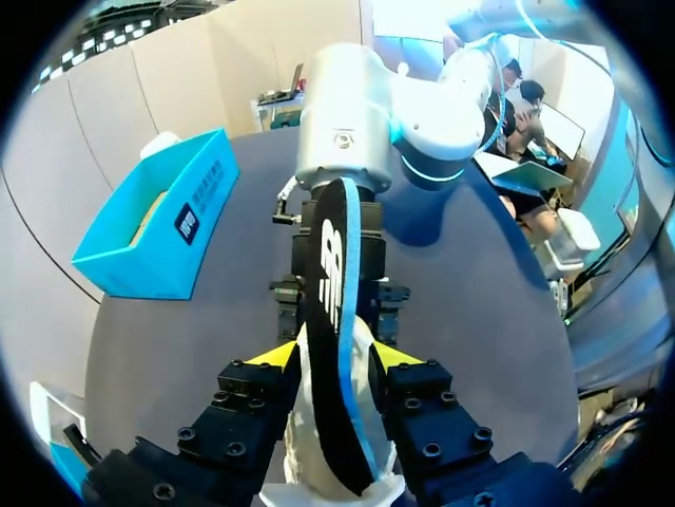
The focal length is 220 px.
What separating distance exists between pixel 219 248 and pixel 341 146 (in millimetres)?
301

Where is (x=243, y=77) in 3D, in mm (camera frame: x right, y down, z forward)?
(-866, -1689, 1439)

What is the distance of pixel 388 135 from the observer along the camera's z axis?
19.2 centimetres

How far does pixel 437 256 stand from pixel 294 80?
1.588 metres

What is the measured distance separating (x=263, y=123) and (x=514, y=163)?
5.487 ft

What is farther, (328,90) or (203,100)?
(203,100)

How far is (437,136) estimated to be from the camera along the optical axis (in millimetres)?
179

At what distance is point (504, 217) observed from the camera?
1.248 ft

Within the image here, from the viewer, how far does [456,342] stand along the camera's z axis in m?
0.249

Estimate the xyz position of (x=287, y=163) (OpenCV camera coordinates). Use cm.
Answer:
(-12.4, -24.4, 52.8)

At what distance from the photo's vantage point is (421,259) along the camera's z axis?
331 millimetres

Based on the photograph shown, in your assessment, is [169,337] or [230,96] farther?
[230,96]

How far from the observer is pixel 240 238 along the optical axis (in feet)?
1.244

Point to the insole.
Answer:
(335, 286)

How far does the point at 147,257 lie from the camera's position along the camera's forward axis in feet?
0.708

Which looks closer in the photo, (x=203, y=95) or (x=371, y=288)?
(x=371, y=288)

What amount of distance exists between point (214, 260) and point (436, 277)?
1.203 ft

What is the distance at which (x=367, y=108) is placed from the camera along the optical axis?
0.173 meters
